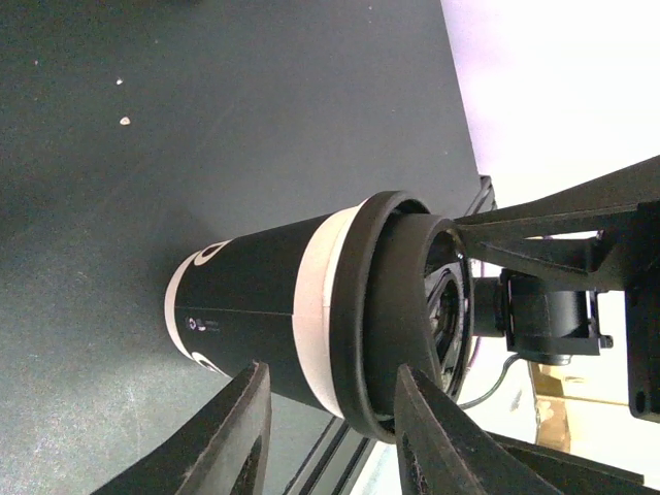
- Quick one: lateral offset from the jaws to the black paper cup at [258, 309]? Use centimetres.
- left 2.6 centimetres
- What's the approach distance from the fingertips to the black paper cup at [258, 309]? Use centimetres.
- 4.5 centimetres
